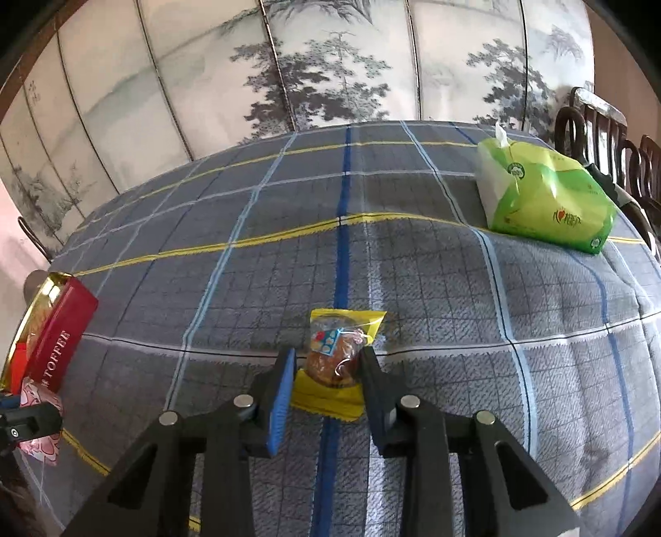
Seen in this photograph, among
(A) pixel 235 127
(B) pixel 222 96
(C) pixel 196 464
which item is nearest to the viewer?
(C) pixel 196 464

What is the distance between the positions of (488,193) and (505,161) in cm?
3.5

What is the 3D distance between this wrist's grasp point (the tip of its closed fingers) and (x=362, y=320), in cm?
2.6

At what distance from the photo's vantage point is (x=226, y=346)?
0.152m

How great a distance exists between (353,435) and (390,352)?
4.7 cm

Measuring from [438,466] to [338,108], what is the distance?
1.002 metres

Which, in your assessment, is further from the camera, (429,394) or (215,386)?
(215,386)

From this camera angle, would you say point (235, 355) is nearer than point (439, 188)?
Yes

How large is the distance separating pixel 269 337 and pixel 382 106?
969mm

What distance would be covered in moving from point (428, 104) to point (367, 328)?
3.385 feet

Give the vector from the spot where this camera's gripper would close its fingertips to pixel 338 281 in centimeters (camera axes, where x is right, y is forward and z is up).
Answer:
(0.7, 4.0, 3.9)

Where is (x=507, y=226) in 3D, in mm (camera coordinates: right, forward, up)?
(146, 161, 48)

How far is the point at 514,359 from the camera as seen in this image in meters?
0.107

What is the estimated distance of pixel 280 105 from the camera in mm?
744

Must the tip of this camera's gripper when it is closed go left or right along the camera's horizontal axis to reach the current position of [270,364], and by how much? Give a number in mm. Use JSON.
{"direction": "left", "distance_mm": 33}

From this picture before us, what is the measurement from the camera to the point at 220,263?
207 mm

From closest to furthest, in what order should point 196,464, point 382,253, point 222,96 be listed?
point 196,464 < point 382,253 < point 222,96

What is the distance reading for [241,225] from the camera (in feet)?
0.786

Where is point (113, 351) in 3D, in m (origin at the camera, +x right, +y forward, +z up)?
(-0.191, 0.163, -0.059)

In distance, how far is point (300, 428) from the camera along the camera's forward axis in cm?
11.2

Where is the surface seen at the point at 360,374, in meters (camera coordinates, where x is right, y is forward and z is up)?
(0.015, 0.108, -0.039)

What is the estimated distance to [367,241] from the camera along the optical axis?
0.183 m

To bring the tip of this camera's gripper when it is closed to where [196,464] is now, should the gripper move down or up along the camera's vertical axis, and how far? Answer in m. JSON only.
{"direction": "down", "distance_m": 0.064}

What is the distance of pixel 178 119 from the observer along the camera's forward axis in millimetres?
765

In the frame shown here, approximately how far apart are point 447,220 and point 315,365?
0.535 feet

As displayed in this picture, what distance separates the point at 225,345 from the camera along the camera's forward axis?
153mm

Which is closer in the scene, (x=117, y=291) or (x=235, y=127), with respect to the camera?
(x=117, y=291)
